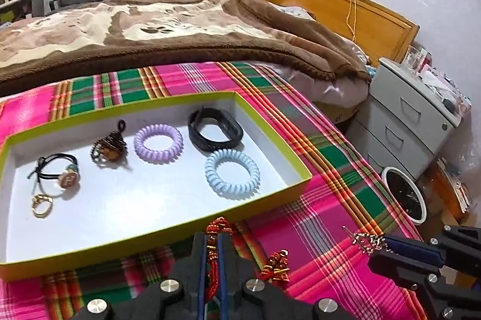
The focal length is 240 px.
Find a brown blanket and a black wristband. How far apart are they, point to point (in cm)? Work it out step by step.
Brown blanket: pixel (224, 23), depth ≈ 97.3 cm
Black wristband: pixel (225, 121), depth ≈ 26.0 cm
Difference in the image plane ≈ 69.9 cm
Depth difference = 97.3 − 26.0 = 71.3 cm
Distance = √(difference in the image plane² + depth difference²) = √(69.9² + 71.3²) = 99.8 cm
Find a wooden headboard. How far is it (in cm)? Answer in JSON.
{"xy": [385, 33], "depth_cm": 79.6}
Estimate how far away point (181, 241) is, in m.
0.177
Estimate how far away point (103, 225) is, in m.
0.172
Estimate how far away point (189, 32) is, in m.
0.758
